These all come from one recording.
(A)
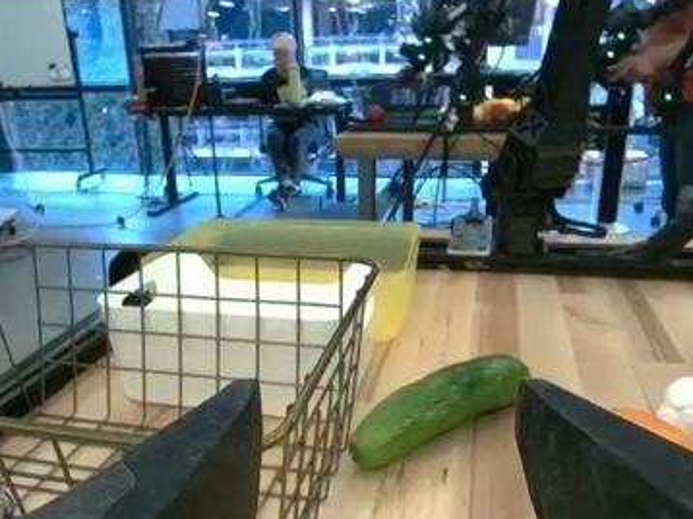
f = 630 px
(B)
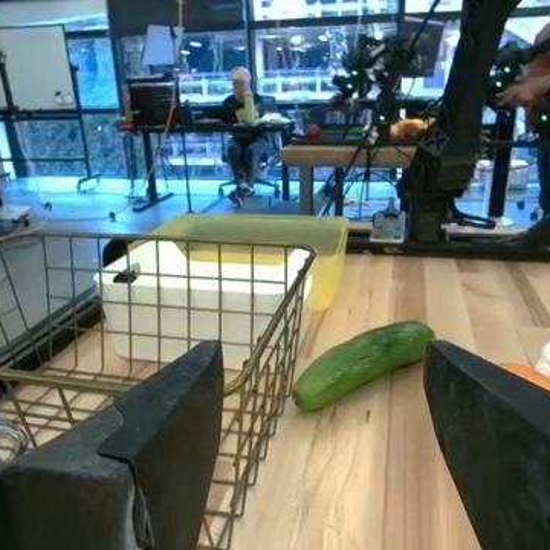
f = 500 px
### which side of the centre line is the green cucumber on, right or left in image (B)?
right

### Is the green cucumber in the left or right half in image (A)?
right

